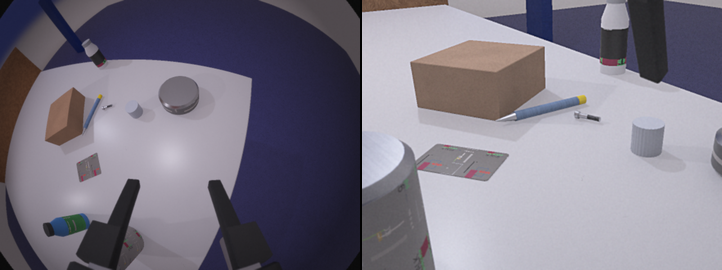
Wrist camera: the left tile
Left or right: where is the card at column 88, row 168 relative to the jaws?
Left
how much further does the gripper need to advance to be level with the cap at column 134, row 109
Around 16.8 cm
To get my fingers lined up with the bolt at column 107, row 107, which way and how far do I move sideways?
Left: 17.8 cm
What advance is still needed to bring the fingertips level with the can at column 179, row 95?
Around 16.4 cm
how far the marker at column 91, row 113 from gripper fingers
Around 31.8 cm
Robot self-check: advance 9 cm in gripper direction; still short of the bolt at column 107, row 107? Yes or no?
Yes
